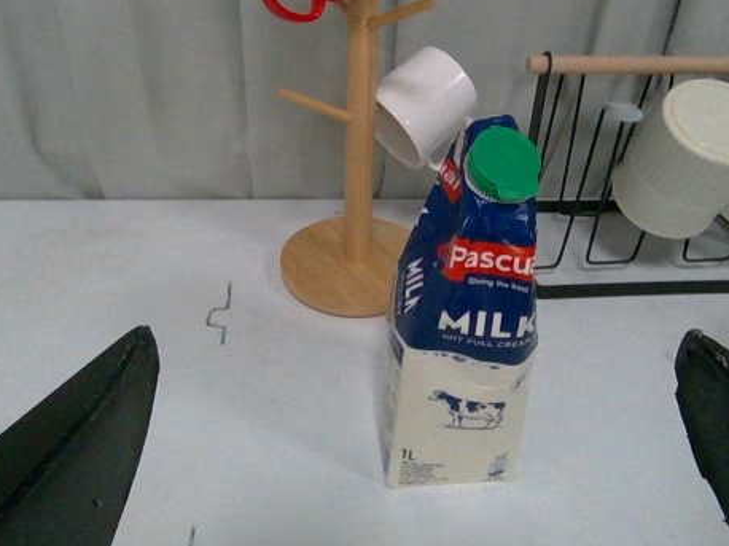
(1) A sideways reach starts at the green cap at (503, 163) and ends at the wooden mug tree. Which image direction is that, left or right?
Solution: left
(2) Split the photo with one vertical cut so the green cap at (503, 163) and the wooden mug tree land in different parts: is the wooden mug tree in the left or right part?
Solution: left
